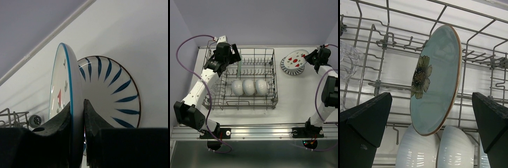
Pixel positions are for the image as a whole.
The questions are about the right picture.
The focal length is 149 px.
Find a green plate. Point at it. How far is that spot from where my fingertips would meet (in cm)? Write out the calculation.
Where the fingertips would meet: at (430, 94), depth ≈ 14.9 cm
Green plate: at (439, 58), depth ≈ 27.0 cm
Forward = object depth − fingertip depth = 27.0 − 14.9 = 12.1 cm
Right of the fingertips ≈ 1.1 cm
Down from the fingertips ≈ -5.3 cm
Total distance = √(forward² + right² + down²) = √(12.1² + 1.1² + (-5.3)²) = 13.3 cm
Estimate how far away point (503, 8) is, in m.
0.523
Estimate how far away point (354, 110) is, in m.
0.096
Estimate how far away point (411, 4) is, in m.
0.430
